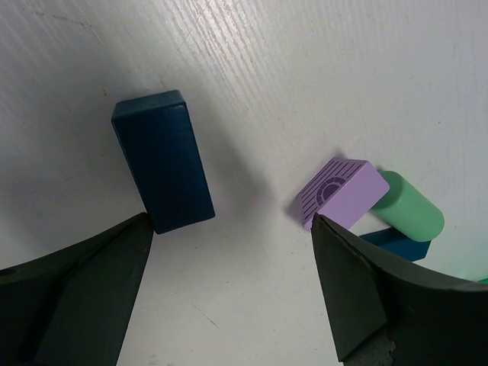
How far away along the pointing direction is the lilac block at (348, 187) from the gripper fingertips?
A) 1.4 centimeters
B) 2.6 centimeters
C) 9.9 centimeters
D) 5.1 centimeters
B) 2.6 centimeters
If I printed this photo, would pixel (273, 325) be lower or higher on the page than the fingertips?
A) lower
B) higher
A) lower
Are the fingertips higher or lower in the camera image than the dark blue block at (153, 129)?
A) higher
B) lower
B) lower
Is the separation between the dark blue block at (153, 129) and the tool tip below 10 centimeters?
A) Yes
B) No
A) Yes
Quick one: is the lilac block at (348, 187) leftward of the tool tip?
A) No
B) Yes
A) No
